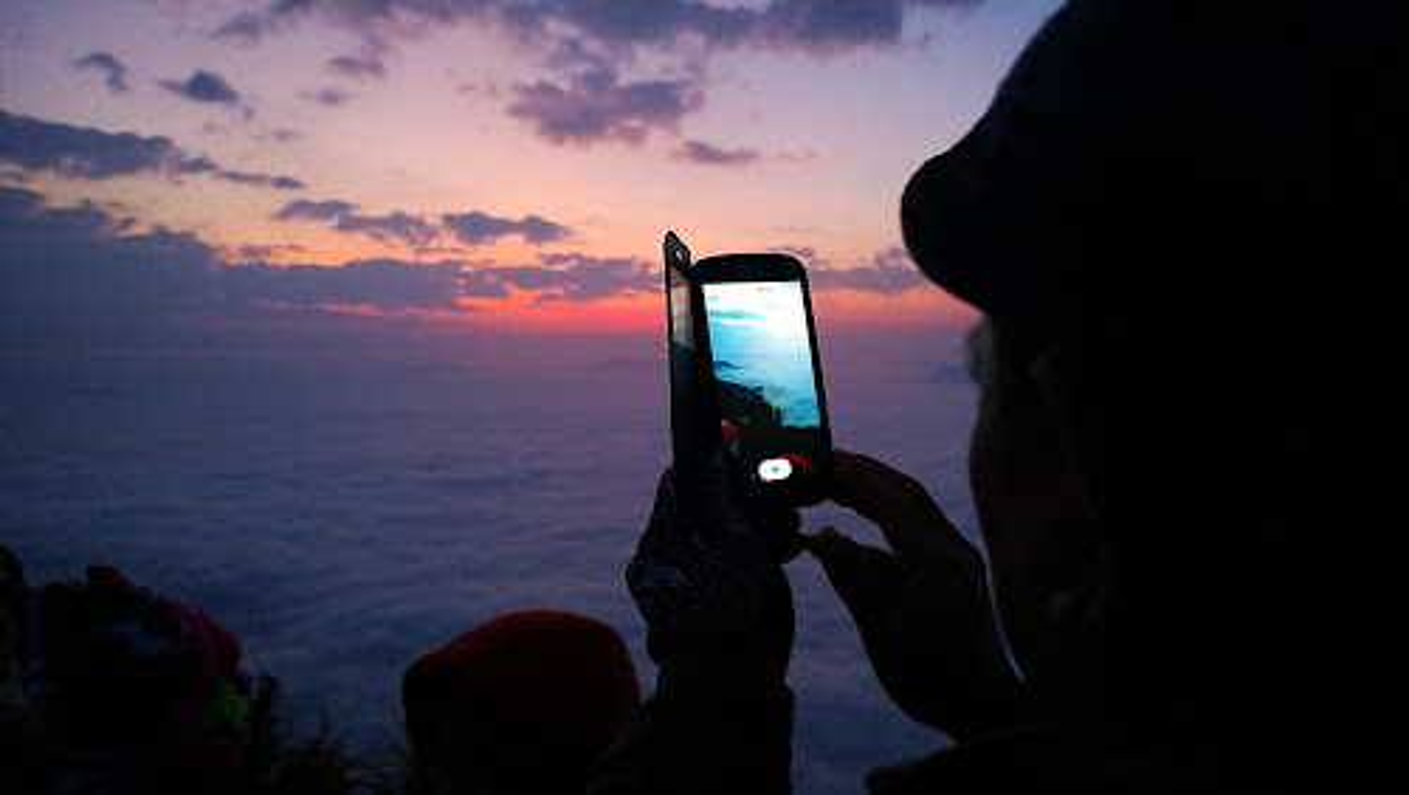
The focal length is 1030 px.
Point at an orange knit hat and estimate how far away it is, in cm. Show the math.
Location: (531, 686)
Edges: (404, 680), (638, 689)
Apparent span = √((638 − 404)² + (689 − 680)²) = 234 px
Actual span ≈ 19.9 cm
Depth = focal length × actual span / apparent span = 1030 × 19.9 / 234 = 87.6 cm
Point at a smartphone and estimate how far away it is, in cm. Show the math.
Location: (765, 373)
Edges: (736, 255), (796, 506)
Apparent span = √((796 − 736)² + (506 − 255)²) = 258 px
Actual span ≈ 14.7 cm
Depth = focal length × actual span / apparent span = 1030 × 14.7 / 258 = 58.7 cm
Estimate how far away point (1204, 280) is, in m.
0.25
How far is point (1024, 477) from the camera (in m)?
0.30
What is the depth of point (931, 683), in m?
0.48
